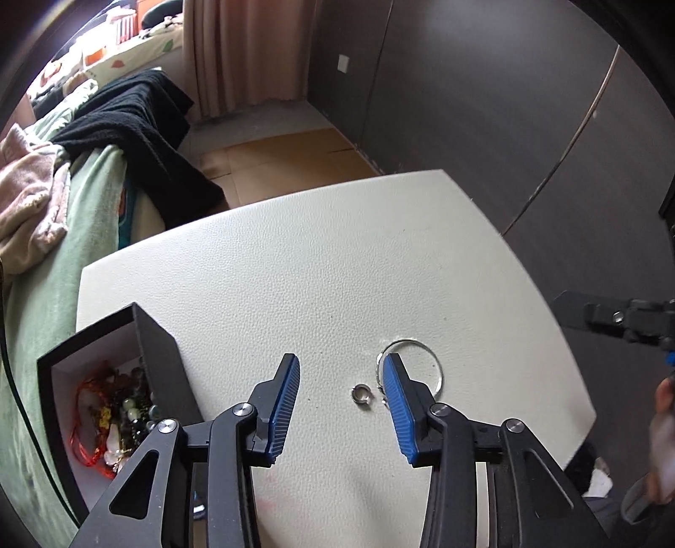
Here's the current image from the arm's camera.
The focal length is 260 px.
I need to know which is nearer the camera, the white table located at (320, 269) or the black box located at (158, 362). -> The black box.
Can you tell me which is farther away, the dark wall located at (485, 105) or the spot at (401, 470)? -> The dark wall located at (485, 105).
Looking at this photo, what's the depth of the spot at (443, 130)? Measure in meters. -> 0.590 meters.
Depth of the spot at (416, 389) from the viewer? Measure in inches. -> 3.6 inches.
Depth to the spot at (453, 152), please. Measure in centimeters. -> 59.8 centimeters.
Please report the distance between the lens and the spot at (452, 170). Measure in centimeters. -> 63.4 centimeters.
